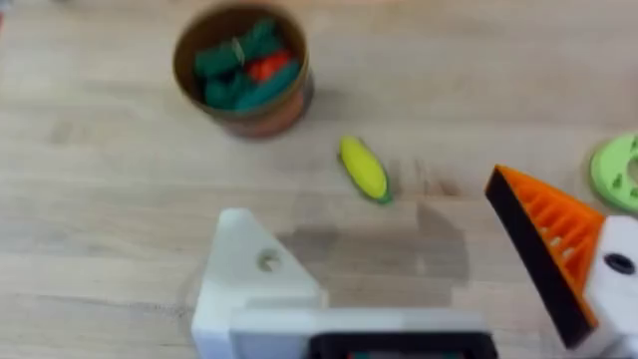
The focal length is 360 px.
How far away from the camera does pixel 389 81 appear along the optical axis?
0.494 m

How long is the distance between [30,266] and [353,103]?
44.8 cm

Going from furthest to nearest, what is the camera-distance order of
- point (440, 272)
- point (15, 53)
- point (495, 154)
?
point (15, 53)
point (495, 154)
point (440, 272)

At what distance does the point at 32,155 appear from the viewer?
19.53 inches

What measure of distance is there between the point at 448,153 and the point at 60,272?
49.1 centimetres

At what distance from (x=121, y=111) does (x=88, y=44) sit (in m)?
0.146

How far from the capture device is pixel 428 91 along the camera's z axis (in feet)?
1.591

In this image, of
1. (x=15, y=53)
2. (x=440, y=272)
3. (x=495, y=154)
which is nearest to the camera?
(x=440, y=272)

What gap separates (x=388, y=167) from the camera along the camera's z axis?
0.451m

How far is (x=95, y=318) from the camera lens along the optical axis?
0.411 m

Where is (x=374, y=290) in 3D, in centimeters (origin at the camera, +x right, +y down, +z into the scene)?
(6.4, 11.9, 40.2)

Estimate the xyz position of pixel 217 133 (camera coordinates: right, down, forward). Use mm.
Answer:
(-131, -67, 484)

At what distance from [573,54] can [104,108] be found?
656mm

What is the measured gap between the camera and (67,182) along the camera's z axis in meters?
0.476

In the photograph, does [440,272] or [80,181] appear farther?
[80,181]

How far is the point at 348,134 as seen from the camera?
469 millimetres

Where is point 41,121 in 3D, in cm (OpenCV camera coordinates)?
(-39.1, -8.8, 51.6)

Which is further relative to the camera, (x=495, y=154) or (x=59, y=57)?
(x=59, y=57)

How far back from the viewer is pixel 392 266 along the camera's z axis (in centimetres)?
41.0

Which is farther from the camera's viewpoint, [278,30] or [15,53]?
[15,53]

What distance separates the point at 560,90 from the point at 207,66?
449 mm

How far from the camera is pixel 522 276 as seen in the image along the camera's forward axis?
1.302ft

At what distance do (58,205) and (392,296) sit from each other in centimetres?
42.9
